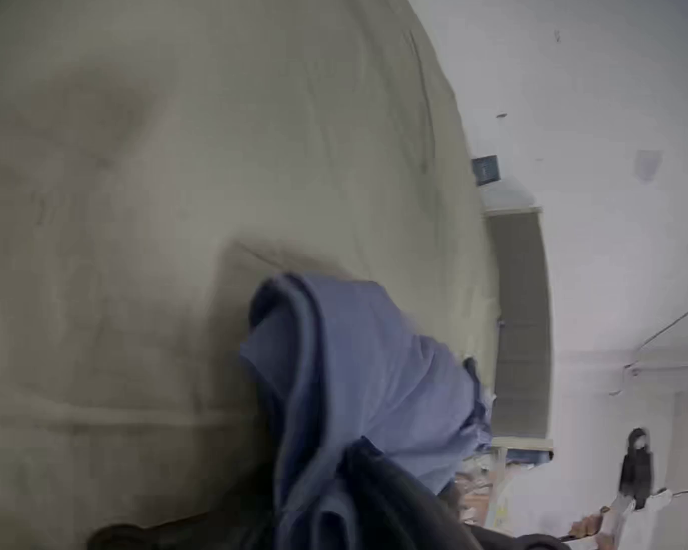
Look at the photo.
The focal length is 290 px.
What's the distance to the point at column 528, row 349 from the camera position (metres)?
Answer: 1.097m
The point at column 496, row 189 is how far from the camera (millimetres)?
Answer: 1370mm
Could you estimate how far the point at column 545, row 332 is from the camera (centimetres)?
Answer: 111.9cm
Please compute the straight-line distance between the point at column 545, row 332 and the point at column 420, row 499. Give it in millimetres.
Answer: 1429mm
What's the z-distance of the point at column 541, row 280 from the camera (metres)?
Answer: 1.203m
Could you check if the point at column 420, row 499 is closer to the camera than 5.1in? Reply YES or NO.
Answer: YES
